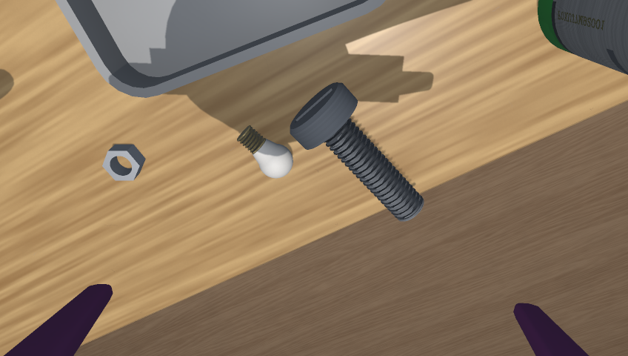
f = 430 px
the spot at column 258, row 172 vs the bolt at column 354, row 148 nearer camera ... The bolt at column 354, row 148
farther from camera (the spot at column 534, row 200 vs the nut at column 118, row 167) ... The spot at column 534, row 200
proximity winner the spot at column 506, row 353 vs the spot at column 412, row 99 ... The spot at column 412, row 99
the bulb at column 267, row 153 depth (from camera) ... 24.1 centimetres
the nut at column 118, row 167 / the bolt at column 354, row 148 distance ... 14.4 centimetres
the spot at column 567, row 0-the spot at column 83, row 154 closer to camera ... The spot at column 567, row 0
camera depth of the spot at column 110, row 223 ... 28.3 centimetres
